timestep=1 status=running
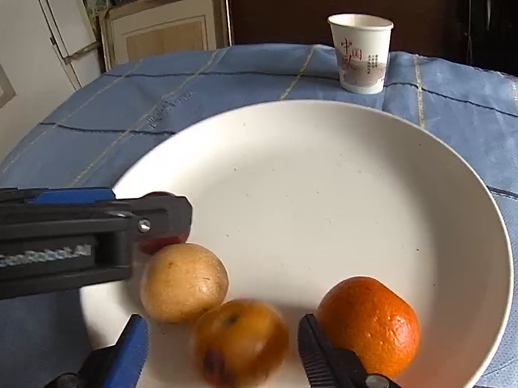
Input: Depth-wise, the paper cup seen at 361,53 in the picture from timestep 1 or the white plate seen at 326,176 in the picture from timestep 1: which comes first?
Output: the white plate
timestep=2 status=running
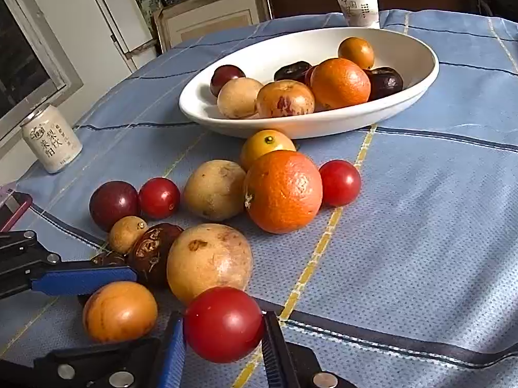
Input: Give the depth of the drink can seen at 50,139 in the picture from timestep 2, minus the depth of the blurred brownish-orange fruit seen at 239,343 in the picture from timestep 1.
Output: 9.7 inches
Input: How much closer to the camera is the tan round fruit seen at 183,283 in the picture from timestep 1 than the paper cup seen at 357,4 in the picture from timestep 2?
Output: 7.6 inches
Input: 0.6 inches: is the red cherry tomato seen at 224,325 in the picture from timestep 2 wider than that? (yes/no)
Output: yes
